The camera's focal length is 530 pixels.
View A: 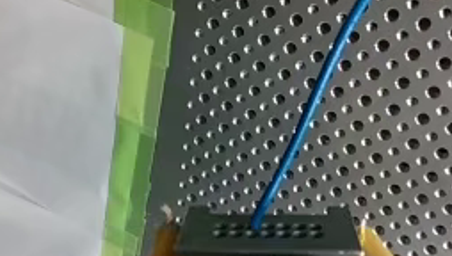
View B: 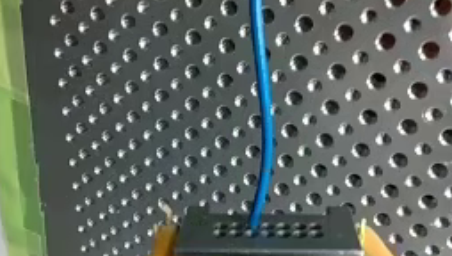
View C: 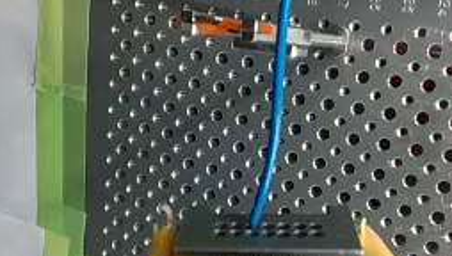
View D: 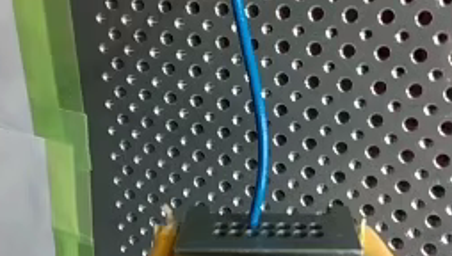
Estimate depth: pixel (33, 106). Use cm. The depth is 42.6 centimeters.
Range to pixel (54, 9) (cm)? It's roughly 39.1 centimeters from the lens.
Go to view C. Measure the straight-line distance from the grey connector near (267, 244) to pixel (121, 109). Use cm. I'd say 32.4 centimeters.
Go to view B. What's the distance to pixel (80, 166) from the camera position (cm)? About 37.7 centimeters.
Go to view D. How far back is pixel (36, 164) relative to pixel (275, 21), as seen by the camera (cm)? Depth difference is 11.9 centimeters.
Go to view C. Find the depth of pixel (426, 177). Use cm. About 32.8 centimeters.
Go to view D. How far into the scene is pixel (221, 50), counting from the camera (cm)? Depth: 34.5 centimeters.
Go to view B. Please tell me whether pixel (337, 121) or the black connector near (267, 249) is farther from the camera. Pixel (337, 121) is the farther one.
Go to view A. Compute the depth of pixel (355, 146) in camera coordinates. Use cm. 38.4 centimeters from the camera.
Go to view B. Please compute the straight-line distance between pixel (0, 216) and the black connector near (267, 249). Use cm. Somewhere around 38.9 centimeters.
